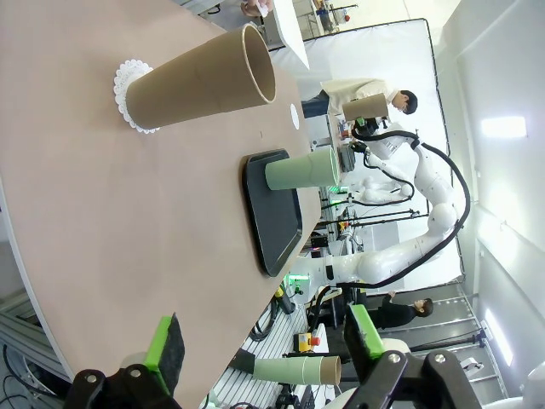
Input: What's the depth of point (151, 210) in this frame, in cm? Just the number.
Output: 34.5
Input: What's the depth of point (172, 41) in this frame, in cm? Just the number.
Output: 41.1
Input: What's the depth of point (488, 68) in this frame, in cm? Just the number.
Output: 256.0
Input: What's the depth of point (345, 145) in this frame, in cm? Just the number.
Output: 276.4
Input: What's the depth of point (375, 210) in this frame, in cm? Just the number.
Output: 293.4
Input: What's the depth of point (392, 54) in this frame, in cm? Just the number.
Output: 310.8
